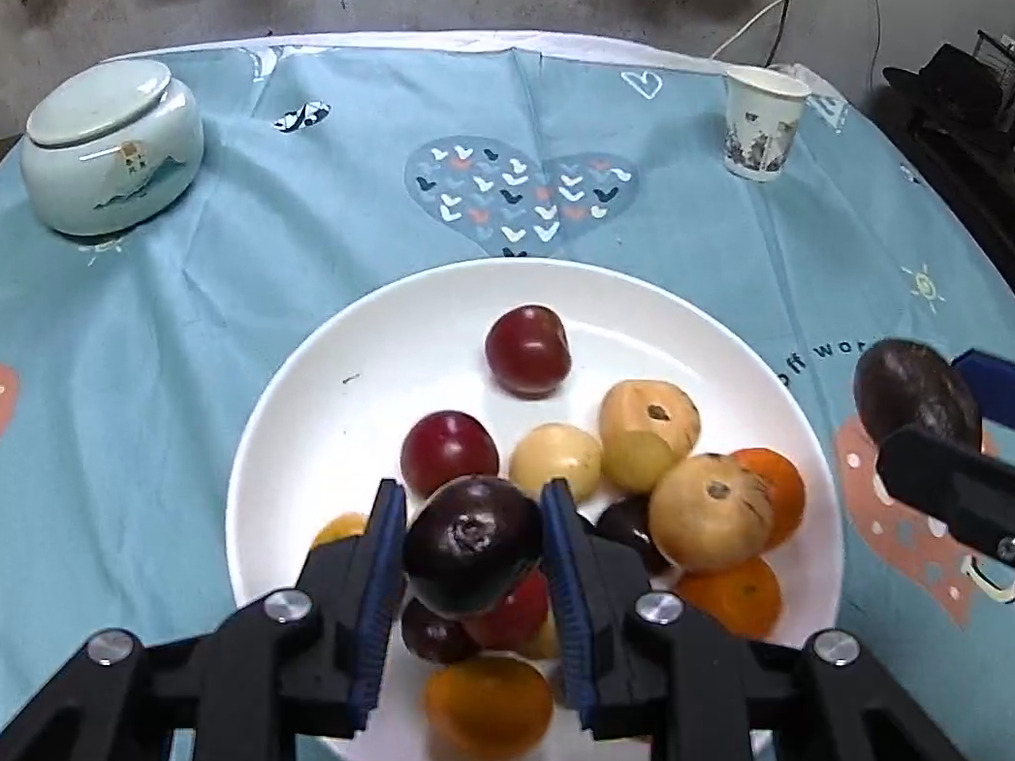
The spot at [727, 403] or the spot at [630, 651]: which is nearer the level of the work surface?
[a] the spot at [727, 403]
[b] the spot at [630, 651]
[a]
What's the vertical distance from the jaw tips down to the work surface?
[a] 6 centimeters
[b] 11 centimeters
[b]
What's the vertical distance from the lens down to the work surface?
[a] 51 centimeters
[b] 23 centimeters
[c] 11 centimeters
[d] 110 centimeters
[b]
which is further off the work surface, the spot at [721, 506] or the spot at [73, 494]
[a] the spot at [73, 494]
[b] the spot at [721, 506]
[b]
